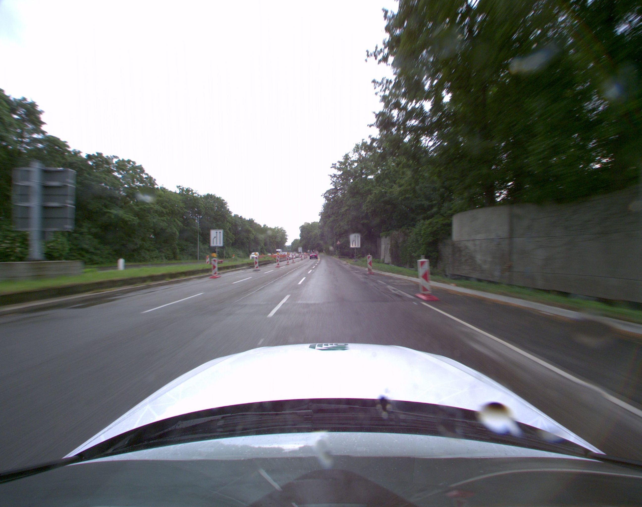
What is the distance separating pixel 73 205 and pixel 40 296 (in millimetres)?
4240

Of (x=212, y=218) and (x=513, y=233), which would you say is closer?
(x=513, y=233)

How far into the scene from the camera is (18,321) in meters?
5.86

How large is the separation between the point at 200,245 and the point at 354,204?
34844 millimetres

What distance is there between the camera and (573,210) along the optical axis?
935 cm

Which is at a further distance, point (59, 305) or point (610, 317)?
point (59, 305)

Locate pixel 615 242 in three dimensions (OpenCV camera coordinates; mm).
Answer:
(9762, -304, 8099)

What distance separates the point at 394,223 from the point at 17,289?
30.7 meters

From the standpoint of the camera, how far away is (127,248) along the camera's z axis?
37633 millimetres

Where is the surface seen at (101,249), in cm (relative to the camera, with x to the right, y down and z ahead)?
(-2862, -38, 3071)

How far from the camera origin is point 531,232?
10.4 m

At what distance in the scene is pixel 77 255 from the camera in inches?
1098

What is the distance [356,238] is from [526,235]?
19889mm

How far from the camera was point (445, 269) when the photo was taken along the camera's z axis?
16.6 m

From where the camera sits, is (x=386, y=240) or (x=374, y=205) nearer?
(x=374, y=205)

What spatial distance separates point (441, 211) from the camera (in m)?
23.3

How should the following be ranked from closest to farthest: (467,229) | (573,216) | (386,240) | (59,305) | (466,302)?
(466,302) < (59,305) < (573,216) < (467,229) < (386,240)

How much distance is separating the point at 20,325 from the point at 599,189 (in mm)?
18793

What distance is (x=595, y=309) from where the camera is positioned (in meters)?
5.03

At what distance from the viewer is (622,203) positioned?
7.89 m

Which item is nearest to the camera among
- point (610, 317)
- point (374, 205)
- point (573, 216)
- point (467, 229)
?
point (610, 317)

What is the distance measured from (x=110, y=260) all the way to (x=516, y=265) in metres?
43.2

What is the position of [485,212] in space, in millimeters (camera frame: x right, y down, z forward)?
(7688, -1877, 11529)
